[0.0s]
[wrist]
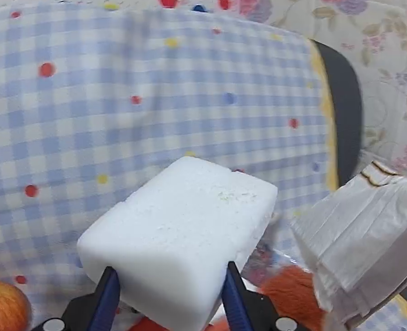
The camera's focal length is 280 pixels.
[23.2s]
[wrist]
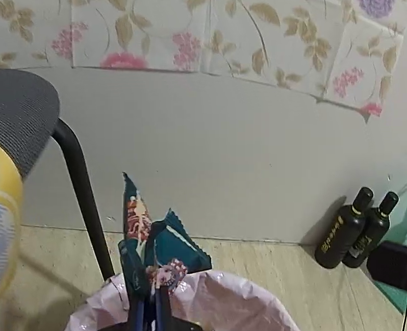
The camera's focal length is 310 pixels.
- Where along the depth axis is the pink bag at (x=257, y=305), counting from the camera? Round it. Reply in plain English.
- The camera is separated from the pink bag at (x=257, y=305) by 34 centimetres.
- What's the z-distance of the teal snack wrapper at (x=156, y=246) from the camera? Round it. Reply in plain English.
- The teal snack wrapper at (x=156, y=246) appears at a camera distance of 12 centimetres.
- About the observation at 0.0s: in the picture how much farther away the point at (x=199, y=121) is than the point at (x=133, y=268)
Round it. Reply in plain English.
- The camera's distance to the point at (x=199, y=121) is greater than its distance to the point at (x=133, y=268) by 22 centimetres.
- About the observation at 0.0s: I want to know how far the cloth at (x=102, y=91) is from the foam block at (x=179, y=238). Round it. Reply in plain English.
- A string stretched from the cloth at (x=102, y=91) to the foam block at (x=179, y=238) would measure 19 centimetres.
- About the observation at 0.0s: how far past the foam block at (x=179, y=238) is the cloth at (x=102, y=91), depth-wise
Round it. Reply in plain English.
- Along the viewing axis, the cloth at (x=102, y=91) lies beyond the foam block at (x=179, y=238) by 13 centimetres.
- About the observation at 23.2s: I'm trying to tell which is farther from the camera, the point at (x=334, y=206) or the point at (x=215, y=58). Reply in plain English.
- Between the point at (x=334, y=206) and the point at (x=215, y=58), the greater distance from the camera belongs to the point at (x=334, y=206).
